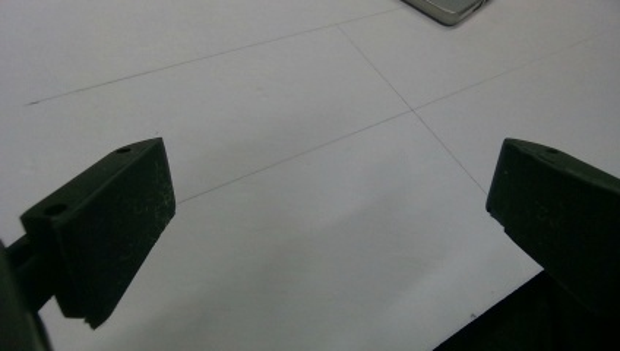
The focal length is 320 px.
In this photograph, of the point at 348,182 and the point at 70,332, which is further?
the point at 348,182

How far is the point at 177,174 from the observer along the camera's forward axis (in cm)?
15.9

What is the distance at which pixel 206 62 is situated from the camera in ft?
0.66

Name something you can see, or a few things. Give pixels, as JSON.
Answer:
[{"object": "case", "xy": [446, 9]}]

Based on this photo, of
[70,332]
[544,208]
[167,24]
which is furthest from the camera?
[167,24]

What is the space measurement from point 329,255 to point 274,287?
0.03 m

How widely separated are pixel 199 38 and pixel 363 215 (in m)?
0.16

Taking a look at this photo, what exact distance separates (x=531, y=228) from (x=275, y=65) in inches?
6.80

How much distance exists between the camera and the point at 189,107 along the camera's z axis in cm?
18.2

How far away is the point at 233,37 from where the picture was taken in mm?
218

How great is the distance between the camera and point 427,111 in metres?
0.20

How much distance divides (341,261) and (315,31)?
0.17 meters

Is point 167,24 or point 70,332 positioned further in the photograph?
point 167,24

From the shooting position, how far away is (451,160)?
0.592ft

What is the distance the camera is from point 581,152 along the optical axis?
192 mm

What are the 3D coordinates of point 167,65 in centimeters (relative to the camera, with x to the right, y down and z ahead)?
(-9.0, -6.9, 19.8)

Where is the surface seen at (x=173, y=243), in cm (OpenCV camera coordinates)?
(-6.1, 3.0, 14.1)

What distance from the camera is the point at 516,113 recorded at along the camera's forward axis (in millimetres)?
205
